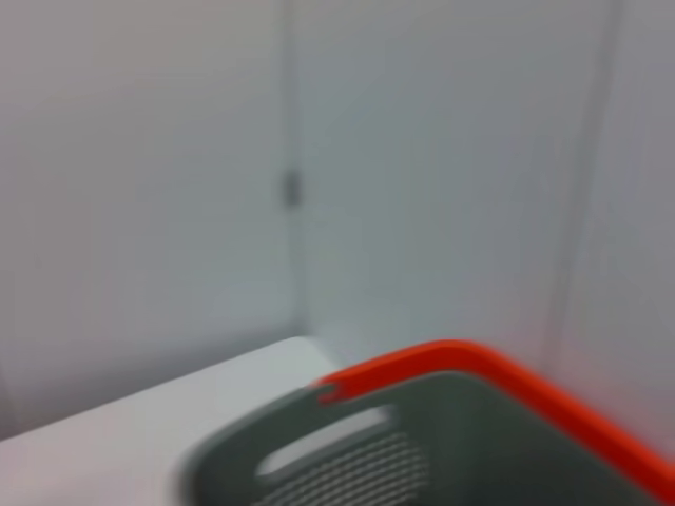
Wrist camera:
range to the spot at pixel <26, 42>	57.1 cm
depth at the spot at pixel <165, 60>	63.5 cm
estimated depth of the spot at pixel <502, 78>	42.7 cm
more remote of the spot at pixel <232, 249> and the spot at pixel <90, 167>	the spot at pixel <232, 249>
